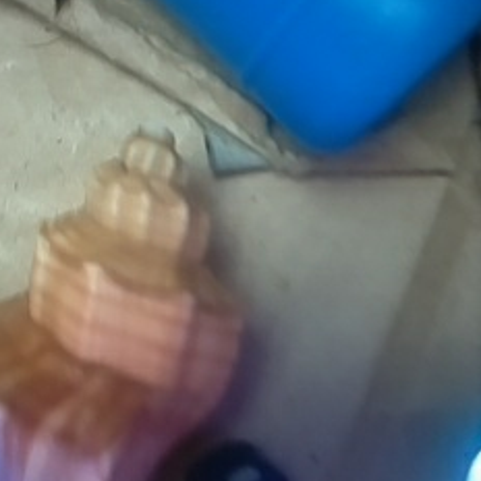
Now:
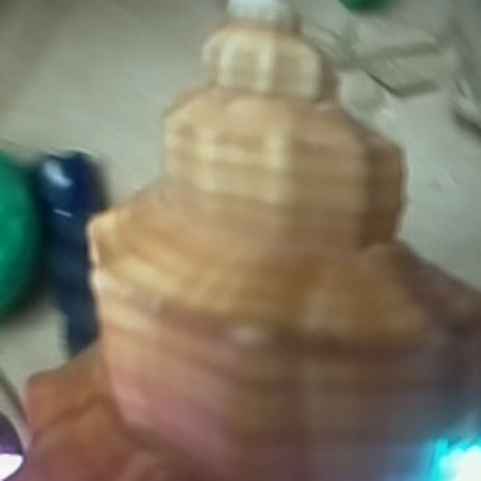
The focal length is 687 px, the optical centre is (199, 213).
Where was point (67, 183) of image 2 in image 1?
out of view
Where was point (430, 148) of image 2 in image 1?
out of view
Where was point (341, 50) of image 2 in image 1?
out of view
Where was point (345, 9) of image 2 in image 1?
out of view
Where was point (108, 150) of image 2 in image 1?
out of view
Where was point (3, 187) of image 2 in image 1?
out of view
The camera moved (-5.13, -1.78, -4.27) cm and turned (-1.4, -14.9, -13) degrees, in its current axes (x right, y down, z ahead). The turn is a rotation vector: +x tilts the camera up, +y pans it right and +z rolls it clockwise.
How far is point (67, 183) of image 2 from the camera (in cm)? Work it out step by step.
Same point in image 1: out of view, so can't triangulate
Depth by eye ≈ 14.2 cm
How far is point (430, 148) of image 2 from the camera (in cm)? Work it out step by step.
Same point in image 1: out of view, so can't triangulate
Depth by eye ≈ 14.2 cm
